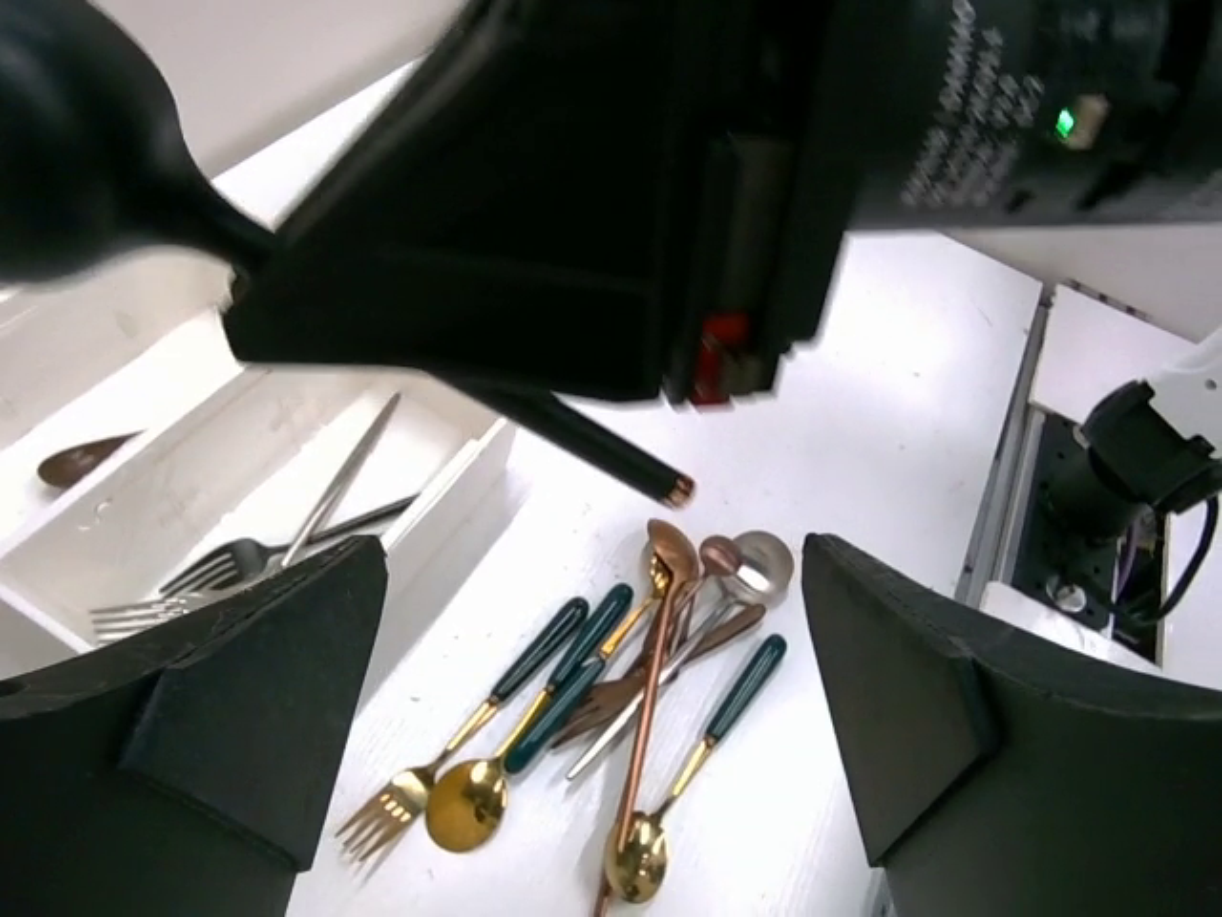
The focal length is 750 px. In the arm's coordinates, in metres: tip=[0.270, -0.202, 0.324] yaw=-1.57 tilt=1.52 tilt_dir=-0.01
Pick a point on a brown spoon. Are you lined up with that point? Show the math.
Brown spoon: pixel (65, 469)
Going straight down, the gripper lands at: (520, 841)
Error right in the picture ≈ -0.290 m
Error up in the picture ≈ 0.192 m
Picture right, in the arm's axes = (cos(yaw), sin(yaw)) = (cos(-1.57), sin(-1.57)) = (0.001, -1.000)
Picture up, in the arm's axes = (-sin(yaw), cos(yaw)) = (1.000, 0.001)
Move = error right · picture right + error up · picture up = -0.290 · (0.001, -1.000) + 0.192 · (1.000, 0.001) = (0.192, 0.290) m
Target = tip + move = (0.270, -0.202) + (0.192, 0.290) = (0.462, 0.088) m
Length of the move = √(0.192² + 0.290²) = 0.348 m
Lined up (within 0.02 m)? 0.348 ≥ 0.02, so no
